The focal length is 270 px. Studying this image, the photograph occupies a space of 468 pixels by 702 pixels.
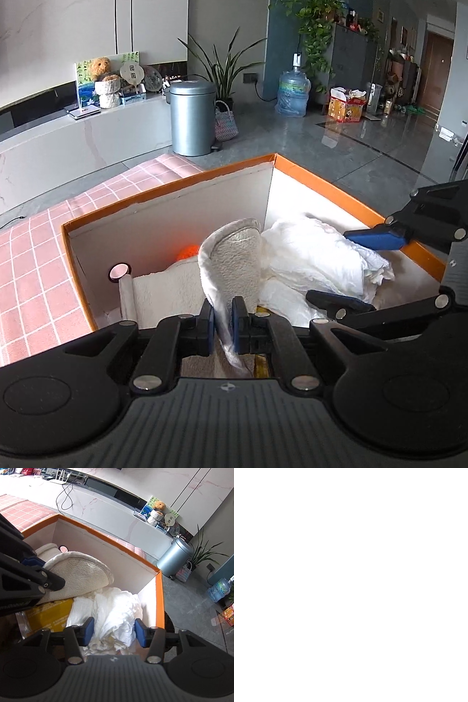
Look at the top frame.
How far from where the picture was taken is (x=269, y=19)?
1.676 metres

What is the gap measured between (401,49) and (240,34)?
3.895 meters

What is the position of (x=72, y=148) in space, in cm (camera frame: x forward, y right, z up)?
(113.5, -81.4, 44.1)

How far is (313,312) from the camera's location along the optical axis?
173mm

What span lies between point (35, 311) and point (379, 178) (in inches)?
66.08

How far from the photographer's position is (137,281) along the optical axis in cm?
16.3

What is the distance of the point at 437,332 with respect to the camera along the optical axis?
0.087 metres

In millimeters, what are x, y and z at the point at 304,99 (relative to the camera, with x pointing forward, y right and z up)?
(2092, 616, 1175)

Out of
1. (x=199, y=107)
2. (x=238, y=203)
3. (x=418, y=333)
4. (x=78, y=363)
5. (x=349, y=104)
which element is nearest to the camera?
(x=78, y=363)

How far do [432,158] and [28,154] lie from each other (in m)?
3.025

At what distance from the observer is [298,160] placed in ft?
4.861

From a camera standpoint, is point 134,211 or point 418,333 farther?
point 134,211

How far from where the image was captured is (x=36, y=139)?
96.8 cm

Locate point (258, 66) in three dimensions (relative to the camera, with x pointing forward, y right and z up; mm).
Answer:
(1950, 215, 1413)

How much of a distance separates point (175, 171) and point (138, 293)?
341 mm

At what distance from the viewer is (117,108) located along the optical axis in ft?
4.049

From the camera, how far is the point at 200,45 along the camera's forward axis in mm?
1524

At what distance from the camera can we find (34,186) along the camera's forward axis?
107.6cm

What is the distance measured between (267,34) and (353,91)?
3.437 ft

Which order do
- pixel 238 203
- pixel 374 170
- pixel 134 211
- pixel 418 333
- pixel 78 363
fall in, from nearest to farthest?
pixel 78 363
pixel 418 333
pixel 134 211
pixel 238 203
pixel 374 170

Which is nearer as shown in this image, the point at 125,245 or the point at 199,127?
the point at 125,245

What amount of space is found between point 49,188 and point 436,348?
1521mm

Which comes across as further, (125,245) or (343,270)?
(125,245)
